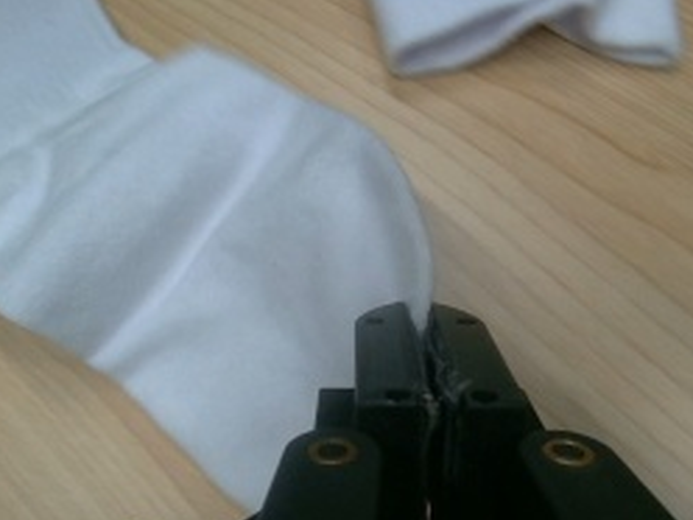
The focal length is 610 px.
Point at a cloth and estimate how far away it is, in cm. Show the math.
Location: (169, 211)
Edges: (20, 321), (204, 51)
Apparent span = sqrt((204 - 20)^2 + (321 - 51)^2) = 327 px
True span: about 9.0 cm
Depth = focal length * true span / apparent span = 610 * 9.0 / 327 = 16.8 cm
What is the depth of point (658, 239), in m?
0.151
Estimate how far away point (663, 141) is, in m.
0.161
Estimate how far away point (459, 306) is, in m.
0.149
